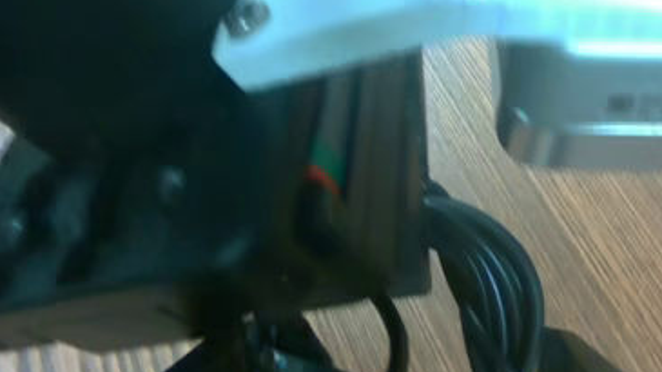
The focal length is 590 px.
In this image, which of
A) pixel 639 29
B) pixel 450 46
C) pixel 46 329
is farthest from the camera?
pixel 450 46

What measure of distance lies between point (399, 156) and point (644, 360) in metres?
0.215

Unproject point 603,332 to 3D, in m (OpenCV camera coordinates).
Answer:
(0.122, 0.066, 0.256)

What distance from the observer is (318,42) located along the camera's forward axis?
0.242 feet

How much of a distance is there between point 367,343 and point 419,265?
123mm

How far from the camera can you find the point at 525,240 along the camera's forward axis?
274 mm

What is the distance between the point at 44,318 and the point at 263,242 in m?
0.037

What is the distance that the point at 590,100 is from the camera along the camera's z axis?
6.8cm

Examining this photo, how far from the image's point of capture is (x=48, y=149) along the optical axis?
0.091 m

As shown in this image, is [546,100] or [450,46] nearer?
[546,100]

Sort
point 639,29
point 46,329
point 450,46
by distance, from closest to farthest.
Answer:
1. point 639,29
2. point 46,329
3. point 450,46

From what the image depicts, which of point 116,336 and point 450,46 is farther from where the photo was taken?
point 450,46

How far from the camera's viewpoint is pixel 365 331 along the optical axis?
25.9 cm

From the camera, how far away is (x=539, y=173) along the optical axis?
0.287 m

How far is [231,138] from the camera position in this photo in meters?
0.078

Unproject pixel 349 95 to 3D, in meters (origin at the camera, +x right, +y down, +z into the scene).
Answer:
(0.003, -0.014, 0.087)

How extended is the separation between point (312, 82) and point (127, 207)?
0.030m

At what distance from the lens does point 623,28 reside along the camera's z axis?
0.199ft

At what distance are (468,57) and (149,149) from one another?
0.261 m

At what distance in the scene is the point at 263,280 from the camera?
71mm

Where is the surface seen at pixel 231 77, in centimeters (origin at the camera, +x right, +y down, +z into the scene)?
(-1.3, -1.5, 8.0)

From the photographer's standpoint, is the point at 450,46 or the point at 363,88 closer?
the point at 363,88
